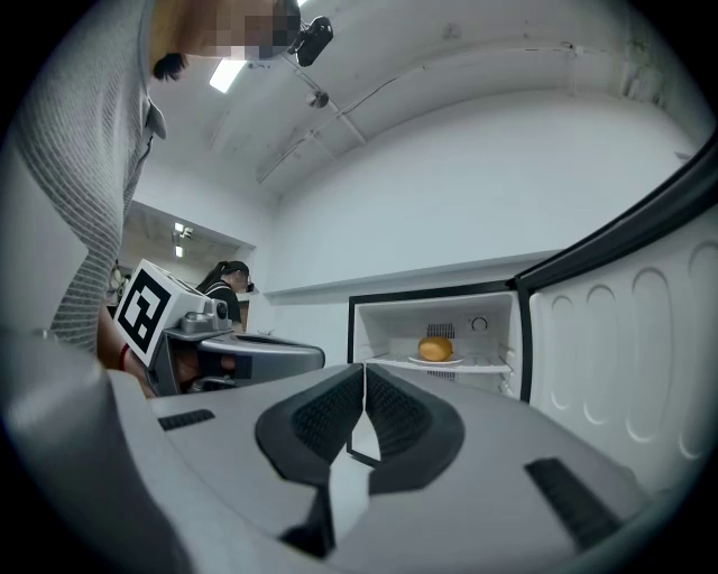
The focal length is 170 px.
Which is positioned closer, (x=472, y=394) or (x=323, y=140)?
(x=472, y=394)

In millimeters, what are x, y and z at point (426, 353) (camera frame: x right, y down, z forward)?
(165, 176, 388)

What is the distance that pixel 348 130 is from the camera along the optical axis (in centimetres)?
154.6

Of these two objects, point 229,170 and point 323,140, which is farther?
point 229,170

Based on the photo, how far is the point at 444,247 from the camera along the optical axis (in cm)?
95.9

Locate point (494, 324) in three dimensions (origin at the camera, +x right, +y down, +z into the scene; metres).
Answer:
(0.397, 0.124, 0.420)

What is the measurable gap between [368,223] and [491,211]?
0.893 meters

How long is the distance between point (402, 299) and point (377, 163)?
1609 millimetres

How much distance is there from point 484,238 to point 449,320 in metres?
0.658

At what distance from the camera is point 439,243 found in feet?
3.225

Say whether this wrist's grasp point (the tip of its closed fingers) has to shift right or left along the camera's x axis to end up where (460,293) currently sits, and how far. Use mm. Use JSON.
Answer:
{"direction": "right", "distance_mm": 213}

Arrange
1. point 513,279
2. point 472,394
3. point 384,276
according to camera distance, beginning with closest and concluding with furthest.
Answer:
point 472,394 → point 513,279 → point 384,276

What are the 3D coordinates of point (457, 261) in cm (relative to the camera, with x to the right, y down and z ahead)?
(56.1, -12.3, 90.2)

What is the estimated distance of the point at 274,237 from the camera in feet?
8.070

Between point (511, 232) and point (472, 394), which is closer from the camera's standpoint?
point (472, 394)

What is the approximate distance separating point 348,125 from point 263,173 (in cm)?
168.3

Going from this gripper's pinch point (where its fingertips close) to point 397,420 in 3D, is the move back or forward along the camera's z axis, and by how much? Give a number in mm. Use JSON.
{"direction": "back", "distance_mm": 35}

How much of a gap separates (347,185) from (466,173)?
1.142 metres

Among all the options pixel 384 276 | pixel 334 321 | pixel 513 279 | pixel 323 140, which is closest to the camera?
pixel 513 279

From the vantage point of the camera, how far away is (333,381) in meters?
0.081

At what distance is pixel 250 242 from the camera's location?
2.335m

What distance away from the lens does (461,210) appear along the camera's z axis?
93.2cm

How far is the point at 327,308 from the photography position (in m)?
1.555

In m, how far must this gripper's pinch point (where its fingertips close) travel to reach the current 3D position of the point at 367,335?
0.386

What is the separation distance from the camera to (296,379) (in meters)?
0.080

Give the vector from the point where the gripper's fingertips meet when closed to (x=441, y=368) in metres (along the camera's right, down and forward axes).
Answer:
(0.195, 0.146, 0.242)

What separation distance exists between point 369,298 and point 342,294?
104.3 centimetres
